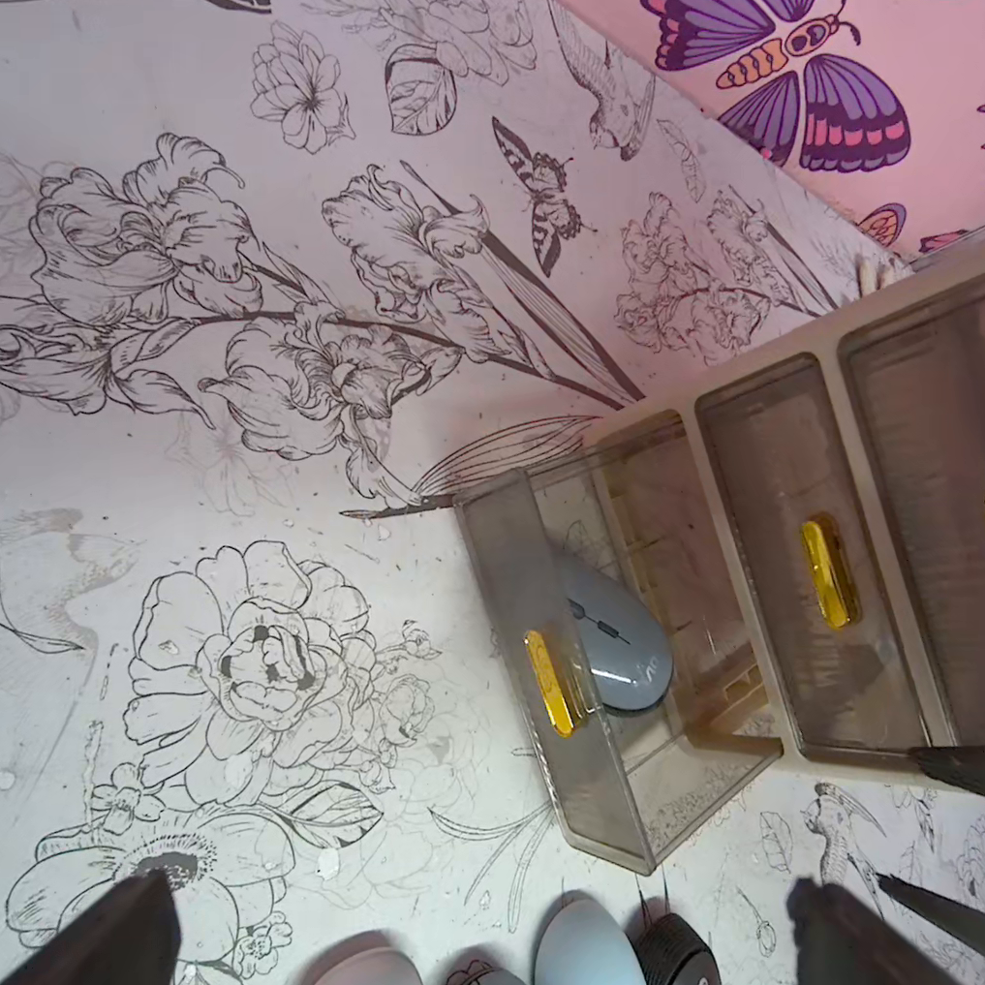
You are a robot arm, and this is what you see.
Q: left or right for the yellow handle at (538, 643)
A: right
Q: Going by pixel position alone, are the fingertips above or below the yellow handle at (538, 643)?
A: below
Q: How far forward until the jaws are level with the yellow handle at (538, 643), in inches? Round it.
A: 8 in
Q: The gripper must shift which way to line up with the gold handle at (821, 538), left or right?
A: right
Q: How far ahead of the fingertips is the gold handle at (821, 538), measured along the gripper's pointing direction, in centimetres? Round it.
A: 19 cm
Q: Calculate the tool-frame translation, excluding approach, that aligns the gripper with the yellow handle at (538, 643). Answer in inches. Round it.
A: 1 in right and 4 in down
